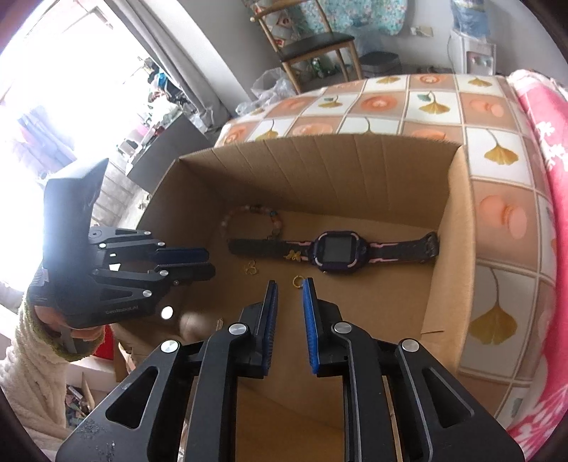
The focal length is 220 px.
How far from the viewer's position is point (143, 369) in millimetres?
49

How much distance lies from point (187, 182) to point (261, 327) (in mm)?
247

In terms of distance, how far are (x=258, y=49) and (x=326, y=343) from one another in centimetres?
188.2

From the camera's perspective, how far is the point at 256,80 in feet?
4.326

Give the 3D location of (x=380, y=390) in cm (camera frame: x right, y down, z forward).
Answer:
(2.5, 4.4, 4.6)

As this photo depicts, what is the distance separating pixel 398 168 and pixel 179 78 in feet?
5.682

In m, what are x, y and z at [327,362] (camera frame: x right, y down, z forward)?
(0.012, 0.044, 0.064)

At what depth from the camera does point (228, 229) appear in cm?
31.0

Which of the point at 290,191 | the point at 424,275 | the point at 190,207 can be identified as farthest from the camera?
the point at 190,207

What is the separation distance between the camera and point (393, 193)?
171 millimetres

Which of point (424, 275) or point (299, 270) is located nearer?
point (424, 275)

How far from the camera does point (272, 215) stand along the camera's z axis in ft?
0.913

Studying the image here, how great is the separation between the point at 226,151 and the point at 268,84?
4.921ft

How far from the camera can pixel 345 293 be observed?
0.200 meters

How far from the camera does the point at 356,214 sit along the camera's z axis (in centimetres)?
21.9

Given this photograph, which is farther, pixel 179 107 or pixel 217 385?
pixel 179 107

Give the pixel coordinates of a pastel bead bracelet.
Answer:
(248,213)

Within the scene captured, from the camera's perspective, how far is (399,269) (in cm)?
18.5

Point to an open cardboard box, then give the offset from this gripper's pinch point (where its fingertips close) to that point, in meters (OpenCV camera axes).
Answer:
(319,166), offset (0.024, -0.095, 0.053)
